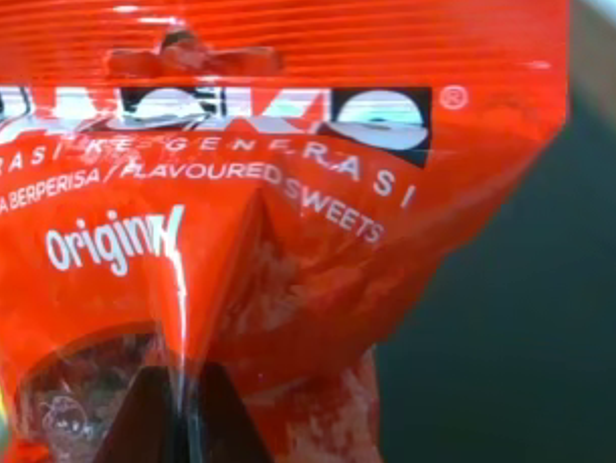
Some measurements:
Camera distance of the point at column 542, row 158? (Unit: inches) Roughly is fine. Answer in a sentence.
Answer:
The point at column 542, row 158 has a depth from the camera of 15 in.
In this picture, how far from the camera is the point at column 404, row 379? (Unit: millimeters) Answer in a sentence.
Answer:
The depth of the point at column 404, row 379 is 331 mm.
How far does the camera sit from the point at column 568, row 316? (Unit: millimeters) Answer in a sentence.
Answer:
Seen from the camera, the point at column 568, row 316 lies at a depth of 350 mm.
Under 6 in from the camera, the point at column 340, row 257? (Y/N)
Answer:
Y
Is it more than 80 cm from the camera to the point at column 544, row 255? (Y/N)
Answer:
N
